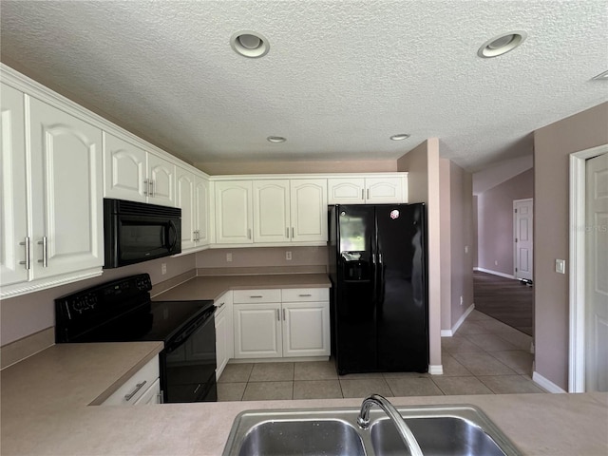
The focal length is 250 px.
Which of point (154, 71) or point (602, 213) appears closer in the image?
point (154, 71)

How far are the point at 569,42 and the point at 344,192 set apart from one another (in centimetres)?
205

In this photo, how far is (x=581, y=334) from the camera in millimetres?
1982

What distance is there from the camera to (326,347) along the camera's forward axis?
9.02 feet

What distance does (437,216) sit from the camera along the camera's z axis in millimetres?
2480

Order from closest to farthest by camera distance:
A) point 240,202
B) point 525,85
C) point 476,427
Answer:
1. point 476,427
2. point 525,85
3. point 240,202

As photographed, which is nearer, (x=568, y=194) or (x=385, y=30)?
(x=385, y=30)

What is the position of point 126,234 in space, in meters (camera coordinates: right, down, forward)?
(-1.06, 0.04, 1.48)

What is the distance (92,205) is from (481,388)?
11.0ft

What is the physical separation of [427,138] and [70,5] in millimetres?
2626

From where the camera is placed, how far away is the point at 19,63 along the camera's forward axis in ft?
4.21

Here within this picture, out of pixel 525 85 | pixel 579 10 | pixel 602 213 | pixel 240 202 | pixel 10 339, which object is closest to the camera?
pixel 579 10

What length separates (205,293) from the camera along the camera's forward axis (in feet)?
8.05

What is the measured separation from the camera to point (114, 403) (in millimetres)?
1084

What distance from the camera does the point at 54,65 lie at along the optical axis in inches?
50.9

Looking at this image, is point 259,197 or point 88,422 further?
point 259,197

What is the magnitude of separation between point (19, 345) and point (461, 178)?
4866mm

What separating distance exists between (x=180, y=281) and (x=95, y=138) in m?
1.94

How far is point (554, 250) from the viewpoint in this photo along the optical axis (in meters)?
2.15

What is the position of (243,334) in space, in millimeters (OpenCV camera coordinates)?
(-668, 1183, 2736)

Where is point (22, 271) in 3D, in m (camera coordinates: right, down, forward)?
(-1.07, 0.16, 0.94)

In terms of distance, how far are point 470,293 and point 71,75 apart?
17.7 ft

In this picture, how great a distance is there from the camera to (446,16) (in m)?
1.01
